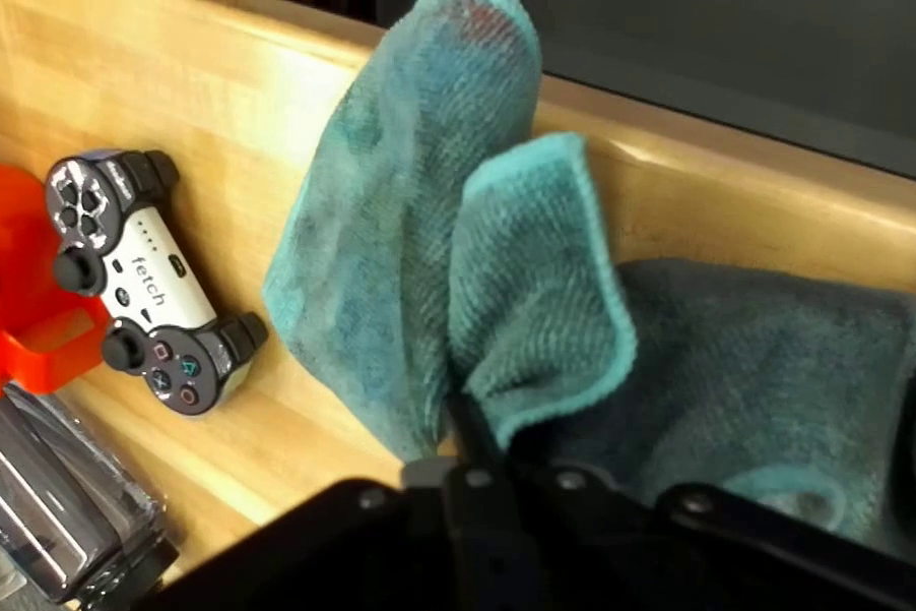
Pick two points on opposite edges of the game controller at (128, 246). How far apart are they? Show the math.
Actual size ≈ 13.0 cm
Edges: (77, 156), (216, 402)
Size in the image = sqrt((216 - 77)^2 + (402 - 156)^2) = 283 px
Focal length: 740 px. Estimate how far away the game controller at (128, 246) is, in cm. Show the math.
Depth = focal length * actual size / size in the image = 740 * 13.0 / 283 = 34.0 cm
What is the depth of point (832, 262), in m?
0.217
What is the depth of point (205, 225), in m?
0.368
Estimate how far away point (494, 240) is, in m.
0.144
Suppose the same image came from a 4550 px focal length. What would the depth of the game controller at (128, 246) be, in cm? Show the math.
Depth = focal length * actual size / size in the image = 4550 * 13.0 / 283 = 209.0 cm
